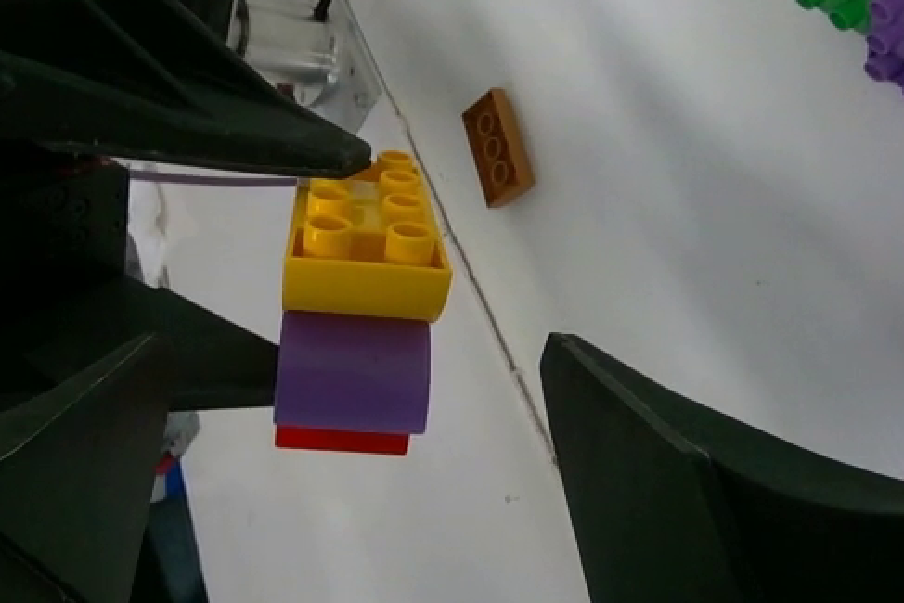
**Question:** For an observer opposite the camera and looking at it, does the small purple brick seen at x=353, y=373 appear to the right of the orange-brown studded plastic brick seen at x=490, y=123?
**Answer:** Yes

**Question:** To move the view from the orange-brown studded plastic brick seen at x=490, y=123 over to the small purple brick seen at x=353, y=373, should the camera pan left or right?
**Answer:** Left

